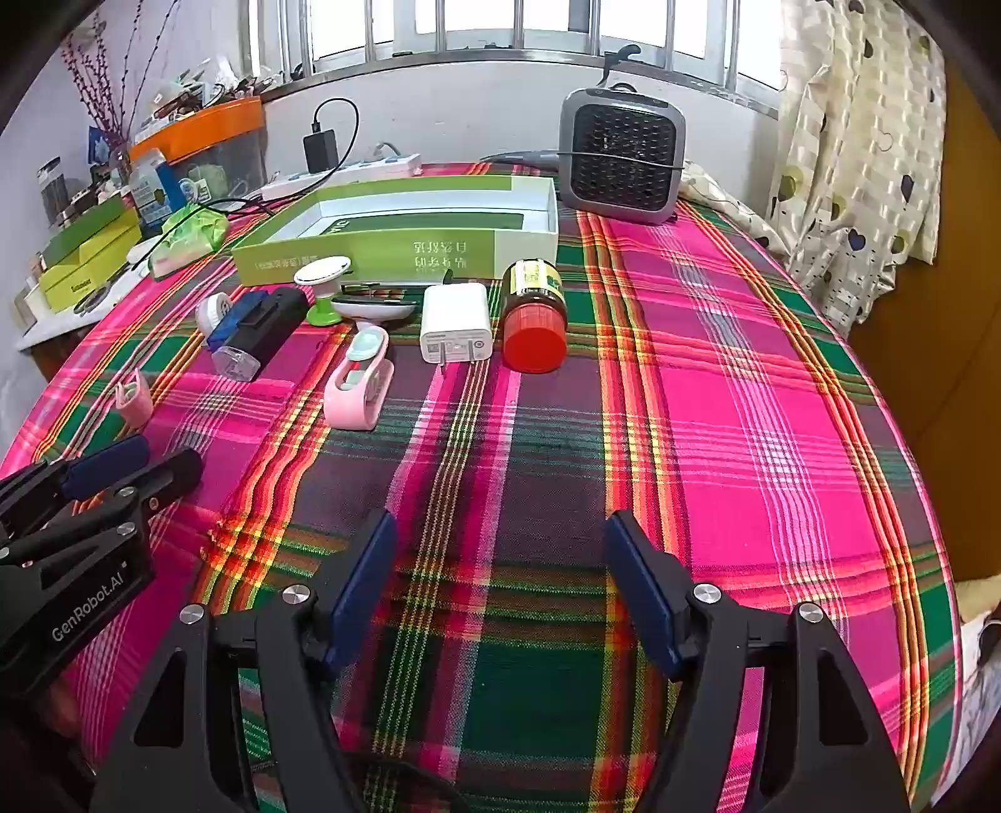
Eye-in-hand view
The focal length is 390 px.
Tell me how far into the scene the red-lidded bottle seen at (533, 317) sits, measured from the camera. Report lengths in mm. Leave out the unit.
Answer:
156
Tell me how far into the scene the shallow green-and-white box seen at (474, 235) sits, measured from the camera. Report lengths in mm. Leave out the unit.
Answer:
208
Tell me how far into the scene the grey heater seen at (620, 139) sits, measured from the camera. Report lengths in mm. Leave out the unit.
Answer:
260
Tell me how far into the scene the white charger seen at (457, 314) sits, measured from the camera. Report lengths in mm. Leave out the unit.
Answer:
172
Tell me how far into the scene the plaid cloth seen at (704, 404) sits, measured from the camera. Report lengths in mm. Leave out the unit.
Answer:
160
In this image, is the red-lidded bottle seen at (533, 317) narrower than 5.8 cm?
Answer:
Yes.
